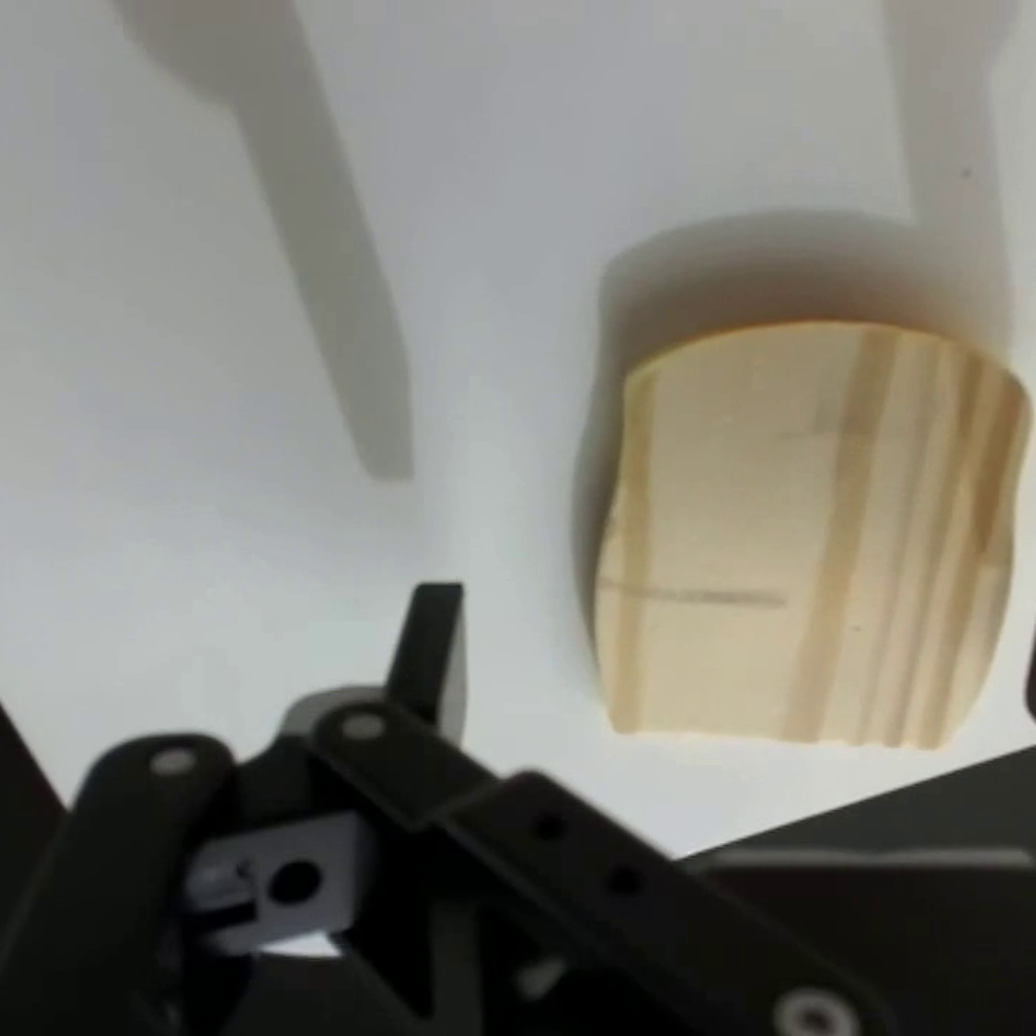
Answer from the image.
Q1. Find the real distance, not the image one, between the tabletop seen at (121, 360) and the pale wooden slab seen at (810, 547).
Options: 426 millimetres | 216 millimetres | 109 millimetres | 55 millimetres
A1. 109 millimetres

Q2. Determine whether the pale wooden slab seen at (810, 547) is narrower than 26 millimetres.
Options: No | Yes
A2. No

Q3. How far does the camera sit from the tabletop seen at (121, 360)?
Options: 157 millimetres | 103 millimetres | 68 millimetres | 239 millimetres
A3. 157 millimetres

Q4. Give me the range from the camera to the pale wooden slab seen at (810, 547).
Options: 93 millimetres | 303 millimetres | 51 millimetres | 168 millimetres
A4. 168 millimetres

